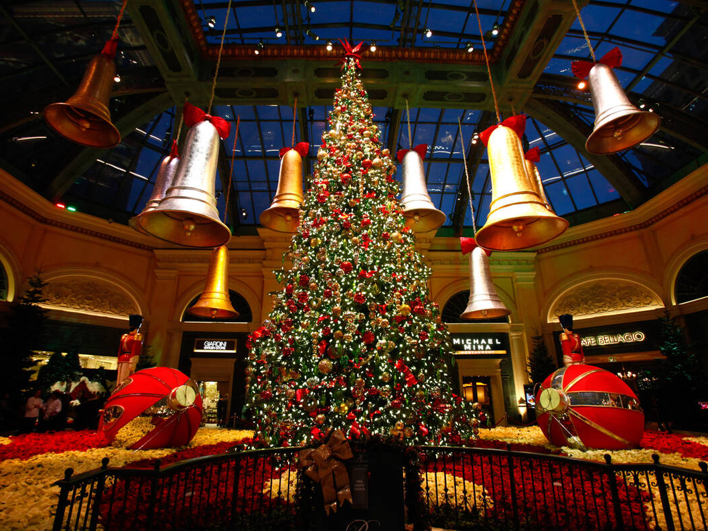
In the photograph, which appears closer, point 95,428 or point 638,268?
point 95,428

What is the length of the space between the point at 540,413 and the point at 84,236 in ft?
56.4

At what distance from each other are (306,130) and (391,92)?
577 centimetres

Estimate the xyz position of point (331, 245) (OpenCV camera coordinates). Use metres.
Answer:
(-0.30, -0.26, 4.97)

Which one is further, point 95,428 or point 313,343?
point 95,428

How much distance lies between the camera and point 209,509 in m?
4.54

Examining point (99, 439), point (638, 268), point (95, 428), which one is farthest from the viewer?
point (638, 268)

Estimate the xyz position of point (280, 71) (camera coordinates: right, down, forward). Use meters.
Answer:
(-1.95, -5.15, 10.05)

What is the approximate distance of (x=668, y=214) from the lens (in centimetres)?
1365

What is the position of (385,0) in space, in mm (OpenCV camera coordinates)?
(947, -7949, 11346)

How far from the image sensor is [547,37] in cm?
845

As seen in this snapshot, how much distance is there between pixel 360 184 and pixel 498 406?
1378 centimetres

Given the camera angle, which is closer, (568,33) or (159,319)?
(568,33)

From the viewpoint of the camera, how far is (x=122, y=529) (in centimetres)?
353

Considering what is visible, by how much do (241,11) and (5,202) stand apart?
398 inches

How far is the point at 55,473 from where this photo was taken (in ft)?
18.3

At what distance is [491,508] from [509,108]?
382 inches

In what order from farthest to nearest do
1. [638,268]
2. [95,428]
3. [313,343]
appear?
[638,268]
[95,428]
[313,343]

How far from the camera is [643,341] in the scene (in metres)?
13.9

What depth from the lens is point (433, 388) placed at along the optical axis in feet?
16.5

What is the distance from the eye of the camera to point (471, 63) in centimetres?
1004

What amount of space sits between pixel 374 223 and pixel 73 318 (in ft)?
48.1

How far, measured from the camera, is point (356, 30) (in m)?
12.5
